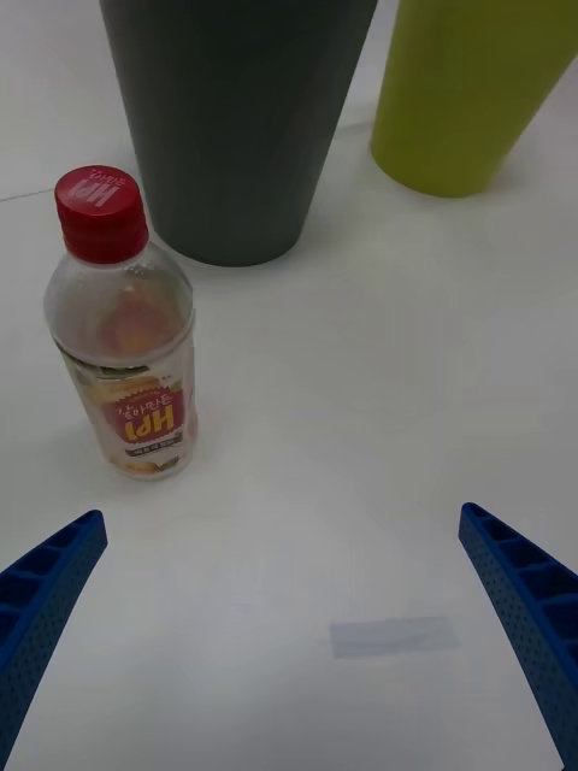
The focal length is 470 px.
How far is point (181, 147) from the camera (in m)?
0.343
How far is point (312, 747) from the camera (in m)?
0.265
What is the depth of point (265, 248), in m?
0.440
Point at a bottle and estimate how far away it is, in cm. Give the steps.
Location: (123, 322)
Edges: (60, 349), (191, 291)
Apparent size = sqrt((191 - 60)^2 + (349 - 291)^2) = 143 px
True size: about 6.5 cm
Distance from the camera = focal length * true size / apparent size = 470 * 6.5 / 143 = 21.4 cm
